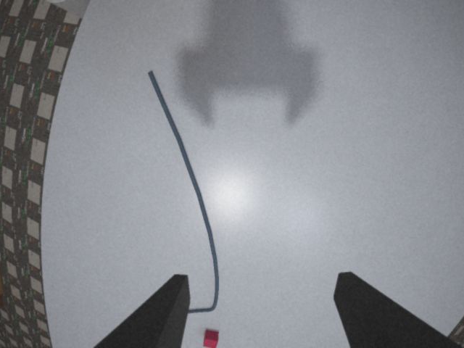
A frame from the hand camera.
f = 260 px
(1) what correction lines the end effector up with the cube? horizontal and vertical
I need it in metres. Format: JSON Use signs: + is right and down.
Solution: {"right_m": -0.052, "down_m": 0.229}
(2) I want to know how far the surface at x=449, y=120 is from the camera. I need it in metres. Format: JSON
Solution: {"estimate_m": 0.266}
(3) What's the distance from the claw tips to the surface at x=163, y=24 in metres? Format: JSON
Solution: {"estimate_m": 0.265}
(4) What's the camera depth reading for the cube in metres? Format: JSON
Solution: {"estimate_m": 0.323}
